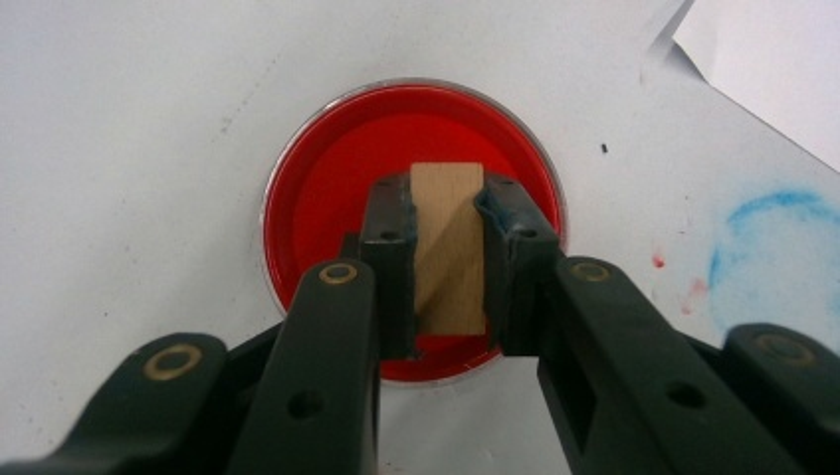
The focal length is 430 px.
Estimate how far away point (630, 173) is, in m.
0.121
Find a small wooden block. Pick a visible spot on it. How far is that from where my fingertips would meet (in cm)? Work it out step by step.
Where the fingertips would meet: pixel (439, 219), depth ≈ 10.8 cm
Small wooden block: pixel (446, 183), depth ≈ 9.8 cm
Ahead = object depth - fingertip depth = 9.8 - 10.8 = -1.0 cm
Right of the fingertips ≈ 0.1 cm
Down from the fingertips ≈ -0.8 cm
Straight-line distance = sqrt(ahead^2 + right^2 + down^2) = sqrt((-1.0)^2 + 0.1^2 + (-0.8)^2) = 1.3 cm
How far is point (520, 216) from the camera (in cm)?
8.6
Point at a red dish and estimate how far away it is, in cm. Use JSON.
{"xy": [403, 123], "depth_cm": 11.2}
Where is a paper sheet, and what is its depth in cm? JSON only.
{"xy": [759, 44], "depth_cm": 11.9}
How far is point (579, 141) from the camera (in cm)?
12.2
